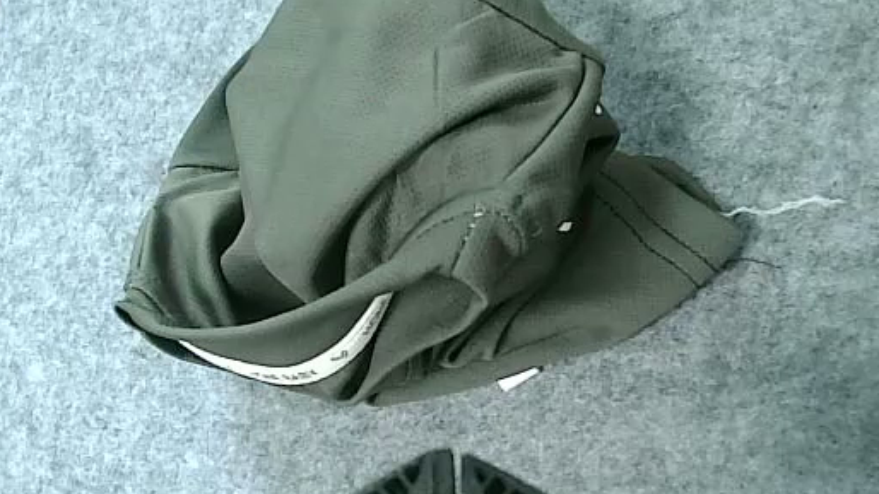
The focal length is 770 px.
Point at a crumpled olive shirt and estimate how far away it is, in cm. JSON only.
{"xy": [401, 185], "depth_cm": 18.5}
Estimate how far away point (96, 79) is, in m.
0.342
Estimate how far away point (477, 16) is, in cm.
18.5
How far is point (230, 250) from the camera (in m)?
0.239
